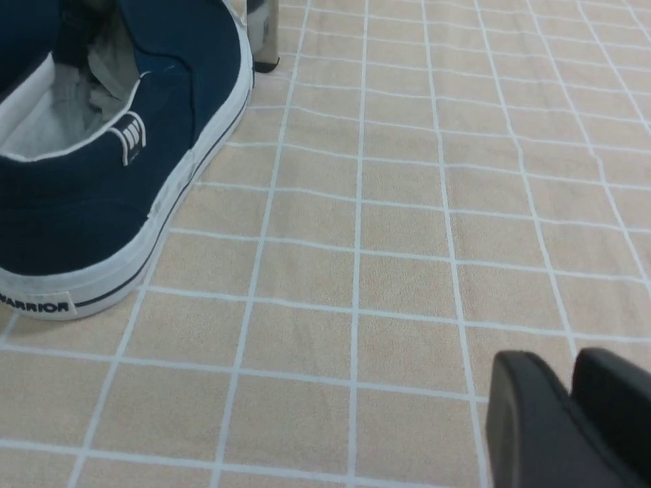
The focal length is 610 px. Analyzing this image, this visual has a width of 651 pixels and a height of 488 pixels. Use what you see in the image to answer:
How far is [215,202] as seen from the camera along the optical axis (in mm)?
320

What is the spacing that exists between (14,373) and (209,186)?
0.450 ft

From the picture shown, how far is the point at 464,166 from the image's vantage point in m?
0.363

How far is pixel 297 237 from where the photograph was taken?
1.007 ft

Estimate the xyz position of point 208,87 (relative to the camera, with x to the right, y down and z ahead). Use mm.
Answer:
(-64, -85, 335)

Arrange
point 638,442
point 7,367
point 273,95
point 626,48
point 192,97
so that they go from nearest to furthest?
point 638,442 < point 7,367 < point 192,97 < point 273,95 < point 626,48

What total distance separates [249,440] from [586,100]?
1.113 feet

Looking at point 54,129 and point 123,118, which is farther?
point 54,129

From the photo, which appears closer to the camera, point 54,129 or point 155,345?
point 155,345

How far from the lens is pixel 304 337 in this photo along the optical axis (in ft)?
0.857

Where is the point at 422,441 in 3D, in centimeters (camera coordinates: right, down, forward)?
(3.6, 7.4, 23.1)

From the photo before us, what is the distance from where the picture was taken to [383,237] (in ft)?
1.026

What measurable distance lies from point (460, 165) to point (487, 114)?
0.065 meters

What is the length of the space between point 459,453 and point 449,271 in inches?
3.77

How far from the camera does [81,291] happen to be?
247 millimetres

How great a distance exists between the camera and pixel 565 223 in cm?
33.2

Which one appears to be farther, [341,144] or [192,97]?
[341,144]

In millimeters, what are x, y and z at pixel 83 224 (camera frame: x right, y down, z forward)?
(-92, -7, 233)

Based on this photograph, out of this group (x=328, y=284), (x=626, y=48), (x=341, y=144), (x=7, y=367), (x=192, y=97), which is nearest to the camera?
(x=7, y=367)

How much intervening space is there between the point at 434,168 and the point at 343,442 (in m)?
0.185

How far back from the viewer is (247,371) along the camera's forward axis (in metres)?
0.247

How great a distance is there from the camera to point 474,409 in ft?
0.798

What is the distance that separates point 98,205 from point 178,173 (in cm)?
6.8
